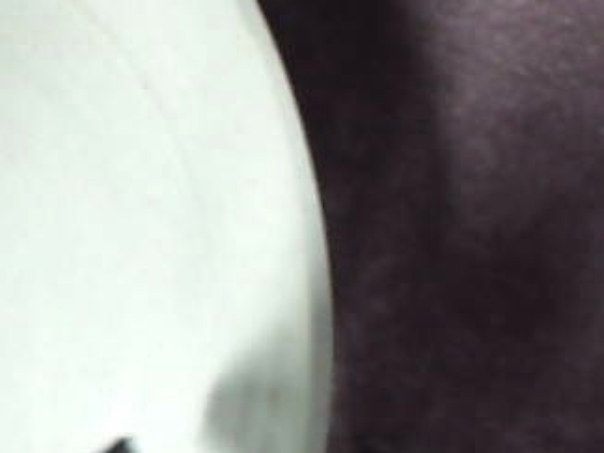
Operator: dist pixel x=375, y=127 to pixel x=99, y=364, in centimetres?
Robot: 6.5
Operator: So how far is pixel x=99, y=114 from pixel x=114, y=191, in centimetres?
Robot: 1.4
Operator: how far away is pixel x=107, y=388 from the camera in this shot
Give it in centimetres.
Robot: 15.1
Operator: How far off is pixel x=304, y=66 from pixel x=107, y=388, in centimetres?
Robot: 6.7
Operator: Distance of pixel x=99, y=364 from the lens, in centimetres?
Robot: 15.1
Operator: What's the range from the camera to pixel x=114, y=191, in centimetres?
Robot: 15.0
